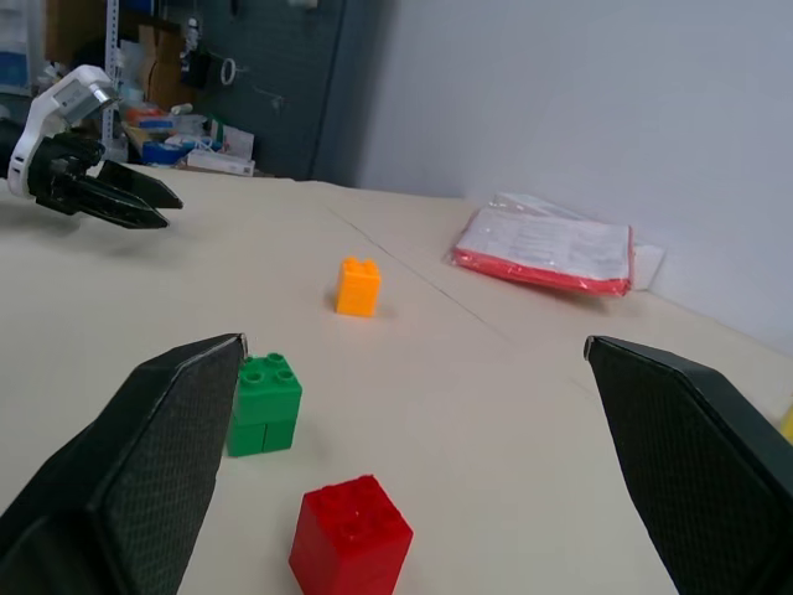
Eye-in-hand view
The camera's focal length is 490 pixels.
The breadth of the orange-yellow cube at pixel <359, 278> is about 3.2 centimetres.
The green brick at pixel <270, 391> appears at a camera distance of 22.7 centimetres.
